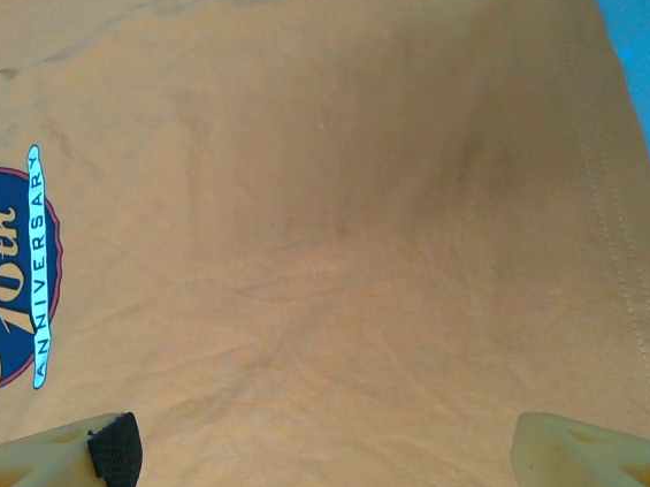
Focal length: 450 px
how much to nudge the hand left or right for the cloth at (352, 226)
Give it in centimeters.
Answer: 1.4 cm to the right
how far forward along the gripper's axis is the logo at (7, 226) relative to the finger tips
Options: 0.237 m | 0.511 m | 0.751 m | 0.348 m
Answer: 0.237 m
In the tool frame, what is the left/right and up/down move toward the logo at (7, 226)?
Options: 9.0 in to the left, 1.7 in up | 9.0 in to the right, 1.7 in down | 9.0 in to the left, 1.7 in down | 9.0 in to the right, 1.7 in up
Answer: 9.0 in to the left, 1.7 in down
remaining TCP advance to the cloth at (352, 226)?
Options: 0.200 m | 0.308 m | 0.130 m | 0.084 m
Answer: 0.130 m
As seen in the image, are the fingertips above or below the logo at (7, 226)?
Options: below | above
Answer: below
